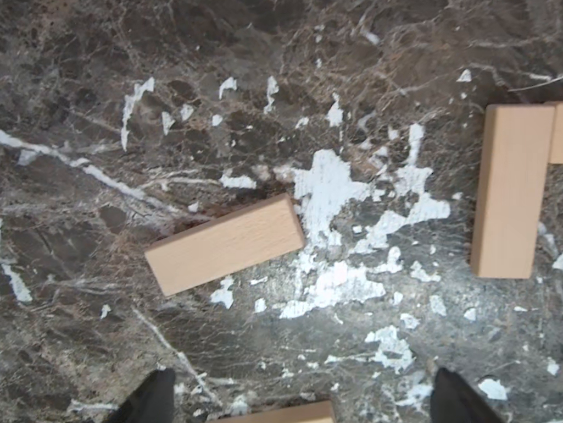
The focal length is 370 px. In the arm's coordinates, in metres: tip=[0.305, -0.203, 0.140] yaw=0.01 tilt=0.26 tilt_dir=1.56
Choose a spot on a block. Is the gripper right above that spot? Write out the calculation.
Block: at (258, 232)
Spot straight below the gripper: (303, 235)
Error right in the picture ≈ -0.026 m
Error up in the picture ≈ 0.001 m
Picture right, in the arm's axes = (cos(yaw), sin(yaw)) = (cos(0.01), sin(0.01)) = (1.000, 0.010)
Picture up, in the arm's axes = (-sin(yaw), cos(yaw)) = (-0.010, 1.000)
Move = error right * picture right + error up * picture up = -0.026 * (1.000, 0.010) + 0.001 * (-0.010, 1.000) = (-0.026, 0.001) m
Goal = tip + move = (0.305, -0.203) + (-0.026, 0.001) = (0.279, -0.202) m
Distance to move = sqrt((-0.026)^2 + 0.001^2) = 0.026 m
Lined up (within 0.02 m)? 0.026 >= 0.02, so no
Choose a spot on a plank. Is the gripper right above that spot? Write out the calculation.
Plank: at (518, 127)
Spot straight below the gripper: (303, 235)
Error right in the picture ≈ 0.111 m
Error up in the picture ≈ 0.056 m
Picture right, in the arm's axes = (cos(yaw), sin(yaw)) = (cos(0.01), sin(0.01)) = (1.000, 0.010)
Picture up, in the arm's axes = (-sin(yaw), cos(yaw)) = (-0.010, 1.000)
Move = error right * picture right + error up * picture up = 0.111 * (1.000, 0.010) + 0.056 * (-0.010, 1.000) = (0.110, 0.057) m
Goal = tip + move = (0.305, -0.203) + (0.110, 0.057) = (0.415, -0.146) m
Distance to move = sqrt(0.110^2 + 0.057^2) = 0.124 m
Lined up (within 0.02 m)? 0.124 >= 0.02, so no
